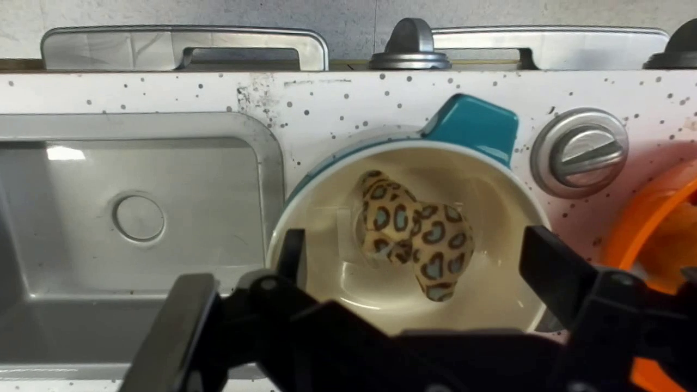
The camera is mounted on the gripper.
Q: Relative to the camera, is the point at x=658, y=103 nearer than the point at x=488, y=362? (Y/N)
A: N
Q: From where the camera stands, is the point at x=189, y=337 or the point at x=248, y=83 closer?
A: I'd say the point at x=189, y=337.
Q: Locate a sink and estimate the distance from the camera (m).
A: x=190, y=179, 0.308 m
